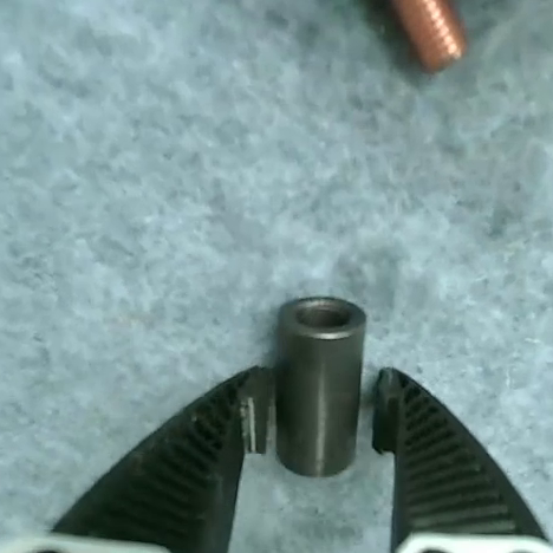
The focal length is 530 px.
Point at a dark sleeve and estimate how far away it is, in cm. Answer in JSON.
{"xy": [319, 366], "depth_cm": 10.1}
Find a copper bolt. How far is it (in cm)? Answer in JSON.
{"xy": [422, 30], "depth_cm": 8.8}
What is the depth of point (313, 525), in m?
0.135
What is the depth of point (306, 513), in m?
0.133
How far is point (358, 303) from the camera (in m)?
0.113
